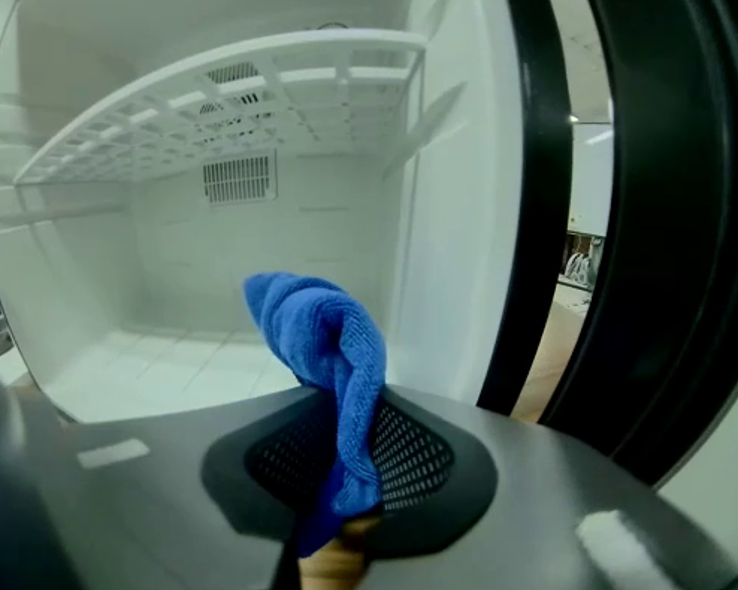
If I'm looking through this camera, how far away is the cloth at pixel <330, 372>? Measure in mm. Answer in a sentence.
=> From the lens, the cloth at pixel <330, 372> is about 93 mm away.
Next: the spot at <392, 454> or the spot at <347, 206>, which is closer to the camera? Answer in a sentence.
=> Looking at the spot at <392, 454> and the spot at <347, 206>, what sits nearer the lens is the spot at <392, 454>.
Under 60 mm from the camera, the spot at <287, 345>? Return a boolean.
=> false
